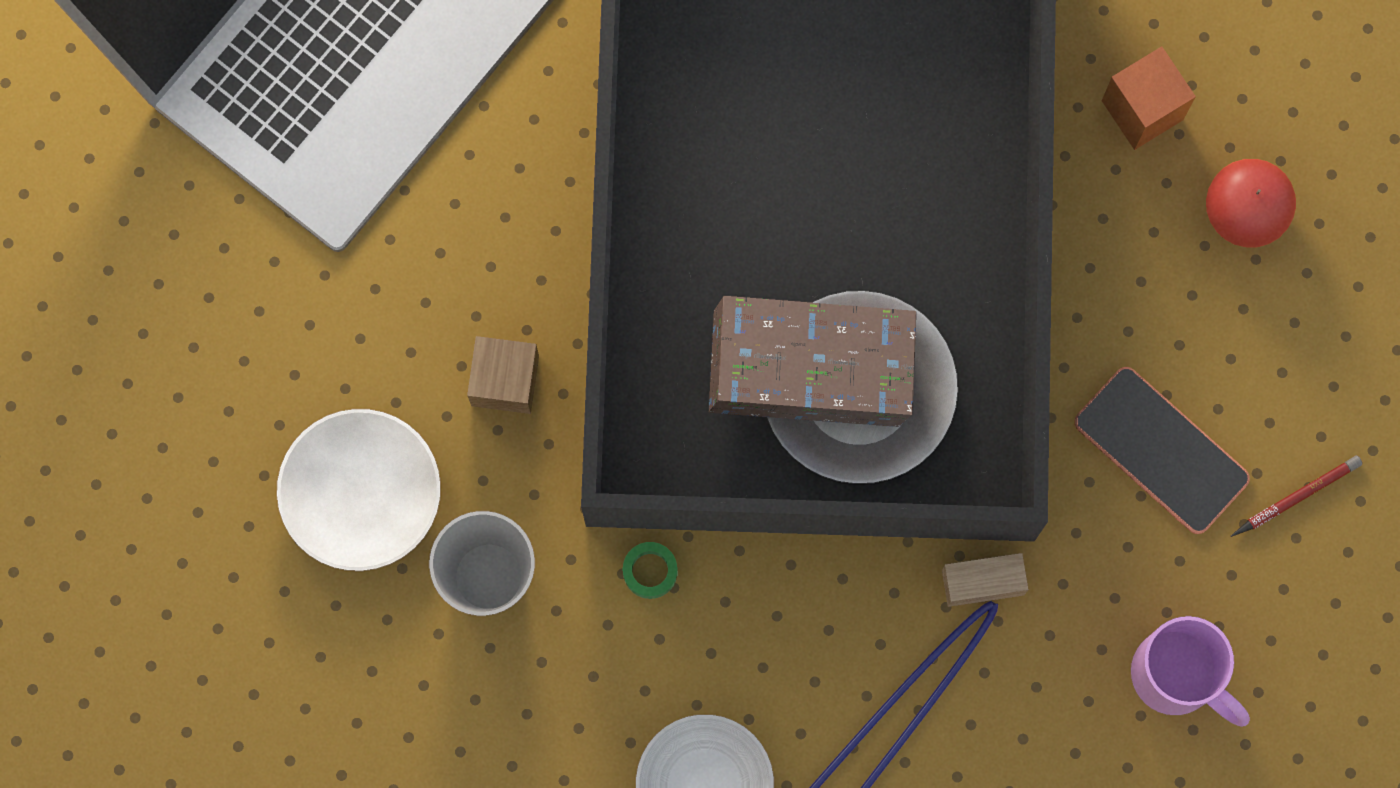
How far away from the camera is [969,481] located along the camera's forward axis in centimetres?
303.4

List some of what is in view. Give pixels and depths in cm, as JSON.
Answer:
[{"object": "cup", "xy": [482, 563], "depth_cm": 302.0}]

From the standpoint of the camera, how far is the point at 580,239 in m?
3.08

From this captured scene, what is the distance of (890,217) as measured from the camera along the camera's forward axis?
3.08 metres

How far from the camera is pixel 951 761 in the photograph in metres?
2.99

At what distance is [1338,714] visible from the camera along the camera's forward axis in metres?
3.00

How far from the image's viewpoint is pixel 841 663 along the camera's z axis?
300.8cm

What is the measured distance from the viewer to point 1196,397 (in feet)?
10.01

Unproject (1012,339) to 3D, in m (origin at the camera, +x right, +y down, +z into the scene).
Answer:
(0.281, -0.049, 3.057)

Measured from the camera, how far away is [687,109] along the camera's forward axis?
3096 millimetres

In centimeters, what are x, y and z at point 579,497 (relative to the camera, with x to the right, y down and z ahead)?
(-10.8, 9.2, 303.5)

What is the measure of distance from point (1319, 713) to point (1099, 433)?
313mm

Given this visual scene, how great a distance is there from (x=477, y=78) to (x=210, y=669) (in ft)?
1.92

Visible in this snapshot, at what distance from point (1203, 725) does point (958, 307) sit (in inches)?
16.98

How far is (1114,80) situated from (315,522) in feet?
2.66
